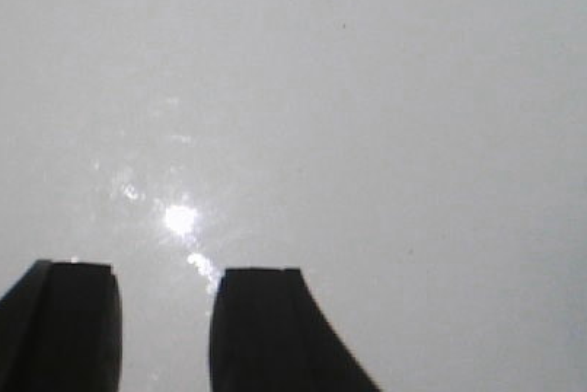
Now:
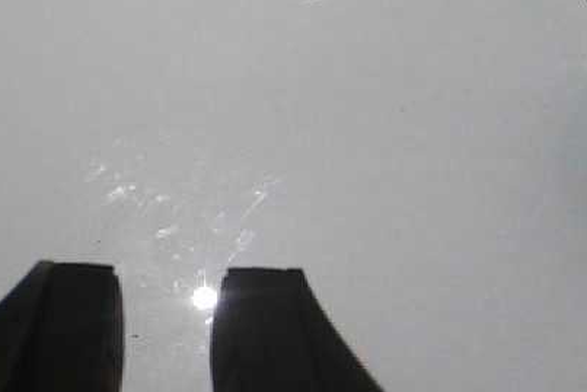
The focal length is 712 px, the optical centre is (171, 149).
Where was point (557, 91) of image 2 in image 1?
[564, 226]
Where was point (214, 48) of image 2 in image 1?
[217, 156]
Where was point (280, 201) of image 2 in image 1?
hidden
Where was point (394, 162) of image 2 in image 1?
[403, 310]
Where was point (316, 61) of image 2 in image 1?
[322, 177]
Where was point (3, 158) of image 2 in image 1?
hidden
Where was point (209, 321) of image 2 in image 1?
out of view
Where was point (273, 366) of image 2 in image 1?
on the gripper
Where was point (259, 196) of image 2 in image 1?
hidden
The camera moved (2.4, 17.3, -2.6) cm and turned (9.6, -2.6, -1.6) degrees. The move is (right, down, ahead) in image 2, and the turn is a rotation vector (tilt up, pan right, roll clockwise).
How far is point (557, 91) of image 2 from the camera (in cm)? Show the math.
Same point in image 1: (564, 226)
Lens distortion: small
Corrected for the turn = (564, 226) rotated by (-9.6, 2.6, 1.6) degrees = (618, 366)
Parallax in y = 366 - 91 = 275 px
Pixels from centre = 366 - 149 = 217 px
Depth = (focal length * move down - pixels from centre * move ahead) / parallax = (712 * 17.3 - 217 * (-2.6)) / 275 = (12317.6 - (-564.2)) / 275 = 12881.8 / 275 = 46.8 cm
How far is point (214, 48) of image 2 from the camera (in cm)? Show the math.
Same point in image 1: (217, 156)
Lens distortion: small
Corrected for the turn = (217, 156) rotated by (-9.6, 2.6, 1.6) degrees = (249, 279)
Parallax in y = 279 - 48 = 231 px
Pixels from centre = 279 - 149 = 130 px
Depth = (focal length * move down - pixels from centre * move ahead) / parallax = (712 * 17.3 - 130 * (-2.6)) / 231 = (12317.6 - (-338)) / 231 = 12655.6 / 231 = 54.8 cm
